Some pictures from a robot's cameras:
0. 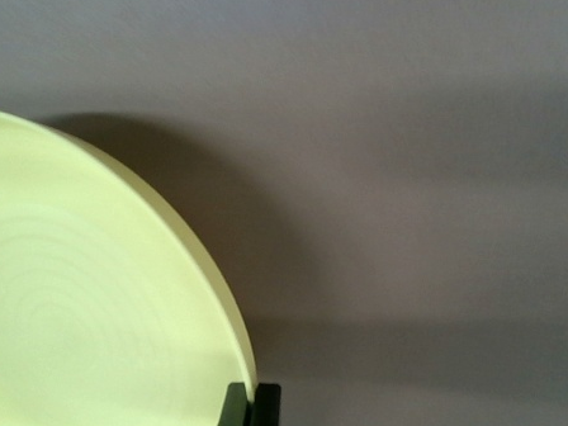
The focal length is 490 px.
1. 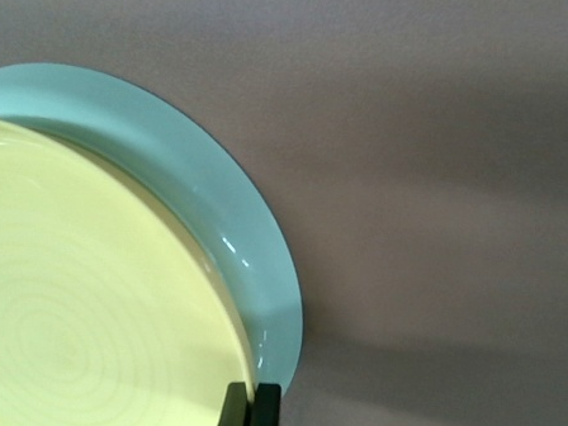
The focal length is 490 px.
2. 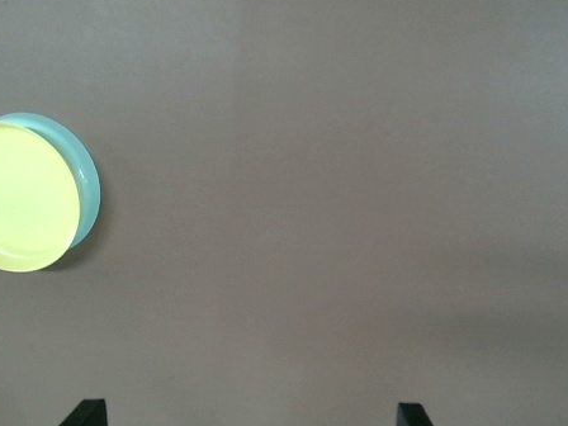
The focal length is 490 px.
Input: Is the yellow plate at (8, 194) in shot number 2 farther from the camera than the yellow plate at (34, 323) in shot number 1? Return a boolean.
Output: True
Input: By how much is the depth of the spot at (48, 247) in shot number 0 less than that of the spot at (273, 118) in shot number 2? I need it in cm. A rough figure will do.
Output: 39cm
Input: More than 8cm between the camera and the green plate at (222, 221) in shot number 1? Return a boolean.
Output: True
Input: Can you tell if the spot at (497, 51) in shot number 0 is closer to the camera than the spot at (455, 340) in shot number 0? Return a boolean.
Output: True
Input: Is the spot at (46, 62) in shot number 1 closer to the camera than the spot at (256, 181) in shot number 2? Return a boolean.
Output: True
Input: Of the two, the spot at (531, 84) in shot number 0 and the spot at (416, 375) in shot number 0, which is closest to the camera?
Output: The spot at (531, 84) in shot number 0
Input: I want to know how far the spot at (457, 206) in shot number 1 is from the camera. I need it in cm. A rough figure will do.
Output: 15cm
